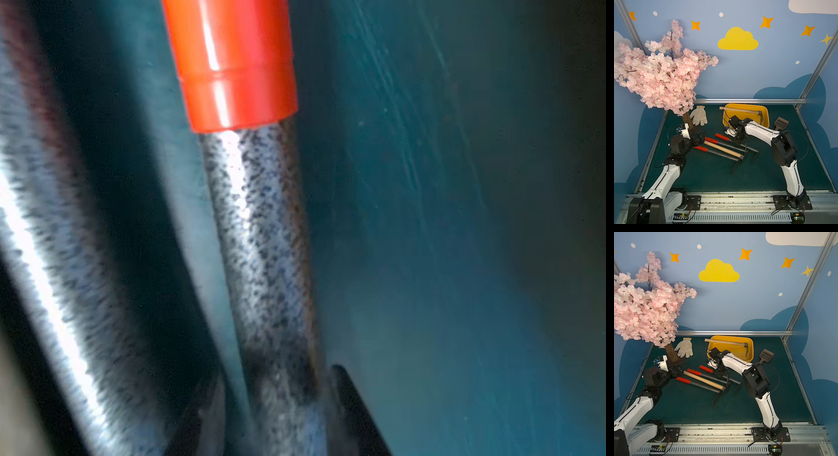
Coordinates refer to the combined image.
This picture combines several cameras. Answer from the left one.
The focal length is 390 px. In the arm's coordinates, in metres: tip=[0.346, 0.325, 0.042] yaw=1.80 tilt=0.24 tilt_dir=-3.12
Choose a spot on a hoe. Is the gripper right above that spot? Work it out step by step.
Hoe: pixel (247, 221)
Where the gripper would land: (266, 408)
Error right in the picture: about -0.005 m
Error up in the picture: about 0.045 m
Picture right, in the arm's axes = (cos(yaw), sin(yaw)) = (cos(1.80), sin(1.80)) = (-0.227, 0.974)
Picture up, in the arm's axes = (-sin(yaw), cos(yaw)) = (-0.974, -0.227)
Move = error right * picture right + error up * picture up = -0.005 * (-0.227, 0.974) + 0.045 * (-0.974, -0.227) = (-0.043, -0.015) m
Goal = tip + move = (0.346, 0.325) + (-0.043, -0.015) = (0.303, 0.310) m
Length of the move = sqrt((-0.043)^2 + (-0.015)^2) = 0.046 m
Lined up (within 0.02 m)? 0.046 >= 0.02, so no
